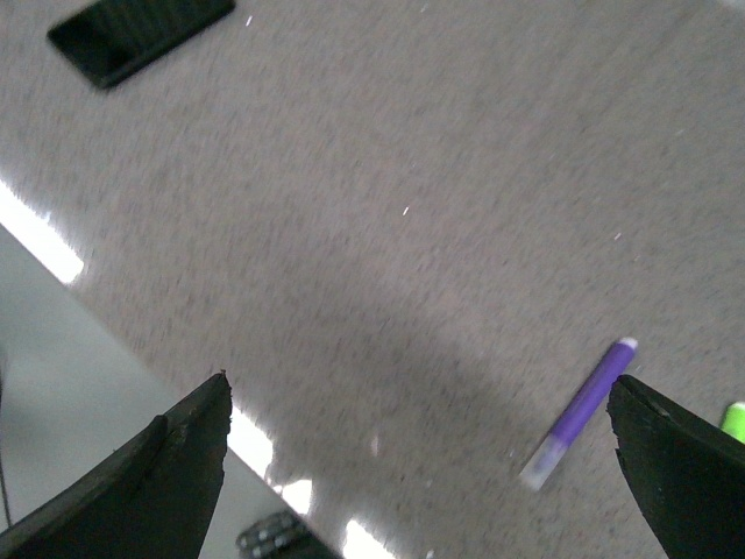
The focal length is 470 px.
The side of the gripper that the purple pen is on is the right.
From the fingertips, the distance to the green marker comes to 35.7 centimetres.
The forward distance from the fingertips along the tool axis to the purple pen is 14.6 centimetres.
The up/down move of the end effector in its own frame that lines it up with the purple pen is 16.8 centimetres down.
